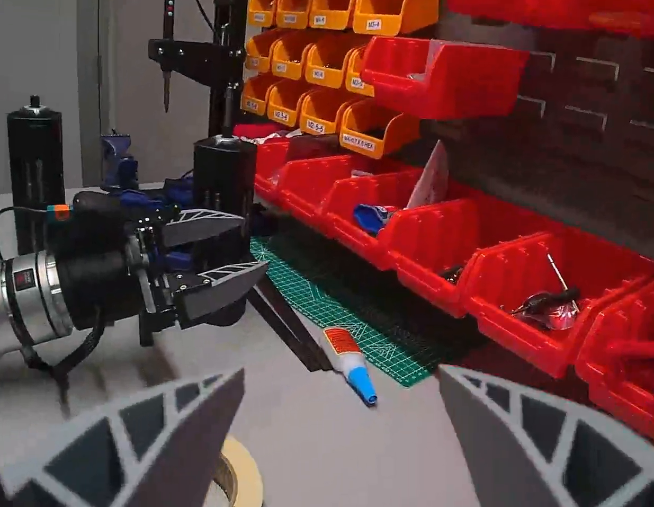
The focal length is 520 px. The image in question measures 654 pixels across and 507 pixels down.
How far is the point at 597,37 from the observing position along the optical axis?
18.84 inches

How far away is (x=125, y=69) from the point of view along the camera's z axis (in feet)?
7.15

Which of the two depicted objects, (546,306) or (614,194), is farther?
(614,194)

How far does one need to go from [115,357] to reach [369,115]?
448 mm

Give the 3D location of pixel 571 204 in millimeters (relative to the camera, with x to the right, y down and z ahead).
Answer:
(266, -52, 541)

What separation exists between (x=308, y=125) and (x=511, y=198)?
32.3 cm

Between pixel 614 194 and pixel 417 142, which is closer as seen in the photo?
pixel 614 194

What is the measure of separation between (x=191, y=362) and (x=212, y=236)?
4.90 inches

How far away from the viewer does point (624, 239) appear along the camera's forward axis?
50.2cm

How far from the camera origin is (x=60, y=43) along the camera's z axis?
6.918 ft

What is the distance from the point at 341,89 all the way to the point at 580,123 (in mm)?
354

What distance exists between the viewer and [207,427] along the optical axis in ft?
0.34

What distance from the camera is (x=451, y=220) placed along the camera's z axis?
21.30 inches

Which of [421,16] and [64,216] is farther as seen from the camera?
[421,16]

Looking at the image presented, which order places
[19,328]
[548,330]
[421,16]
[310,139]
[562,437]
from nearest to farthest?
[562,437]
[19,328]
[548,330]
[421,16]
[310,139]

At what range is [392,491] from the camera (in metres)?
0.38

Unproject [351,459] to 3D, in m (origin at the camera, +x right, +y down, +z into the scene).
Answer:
(0.019, 0.165, 0.409)

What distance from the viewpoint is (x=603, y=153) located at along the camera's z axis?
0.50 metres

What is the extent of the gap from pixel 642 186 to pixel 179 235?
1.484 feet

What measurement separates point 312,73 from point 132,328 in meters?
0.44

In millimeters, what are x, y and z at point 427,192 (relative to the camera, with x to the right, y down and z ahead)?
(109, -66, 552)

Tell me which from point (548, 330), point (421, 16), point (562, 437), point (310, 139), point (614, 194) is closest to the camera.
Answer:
point (562, 437)

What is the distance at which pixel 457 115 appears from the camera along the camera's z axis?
1.679 ft
